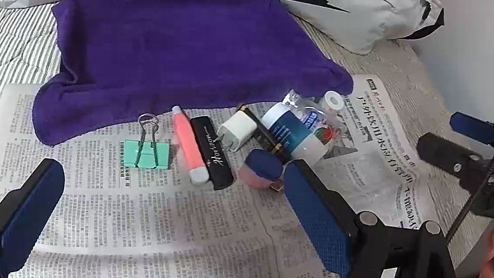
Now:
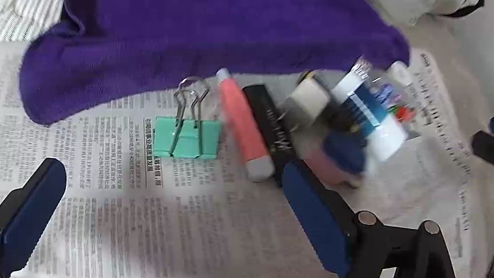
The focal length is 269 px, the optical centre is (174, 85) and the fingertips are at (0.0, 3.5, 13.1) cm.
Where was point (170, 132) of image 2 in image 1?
[135, 150]
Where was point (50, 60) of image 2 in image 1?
[54, 102]
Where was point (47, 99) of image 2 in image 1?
[52, 128]
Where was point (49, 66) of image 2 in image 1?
[53, 105]
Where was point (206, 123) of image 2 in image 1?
[160, 144]
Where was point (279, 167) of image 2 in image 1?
[216, 175]
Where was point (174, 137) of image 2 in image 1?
[138, 153]
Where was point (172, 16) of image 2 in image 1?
[143, 64]
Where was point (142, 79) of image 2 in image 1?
[119, 113]
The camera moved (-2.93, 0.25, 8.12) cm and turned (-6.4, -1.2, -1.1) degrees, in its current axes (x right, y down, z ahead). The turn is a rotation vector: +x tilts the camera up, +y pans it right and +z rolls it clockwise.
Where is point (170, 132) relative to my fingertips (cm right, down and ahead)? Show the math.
Match in image 1: (135, 150)
Lens distortion: small
Corrected for the turn = (135, 150) rotated by (6.4, 1.2, 1.1) degrees = (141, 118)
Disparity in x = 141 - 170 = -29 px
Pixels from centre = 141 - 174 = -33 px
Depth = (focal length × move right - pixels from centre × move ahead) / disparity = (269 × (-2.93) - (-33) × 8.12) / (-29) = (-788.17 - (-267.96)) / (-29) = -520.21 / (-29) = 17.9 cm
Right of the camera = (x - centre x) × depth / focal length = (170 - 174) × 17.9 / 269 = -0.3 cm
Down from the camera = (y - centre y) × depth / focal length = (132 - 85) × 17.9 / 269 = 3.1 cm
Offset = (right, down, depth) - fingertips = (-0.3, 3.1, 17.9) - (0.0, 3.5, 13.1) = (-0.3, -0.4, 4.8) cm
If I closed now, would that point be between the fingertips? no
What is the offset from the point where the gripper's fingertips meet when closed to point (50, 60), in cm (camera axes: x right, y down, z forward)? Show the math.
Match in image 1: (54, 102)
Lens distortion: too large to triangulate
Depth ≈ 16.0 cm
Right of the camera ≈ -8.0 cm
Down from the camera ≈ -1.6 cm
Offset = (right, down, depth) - fingertips = (-8.0, -1.6, 16.0) - (0.0, 3.5, 13.1) = (-8.0, -5.1, 2.9) cm
If I closed now, would that point be between the fingertips? no
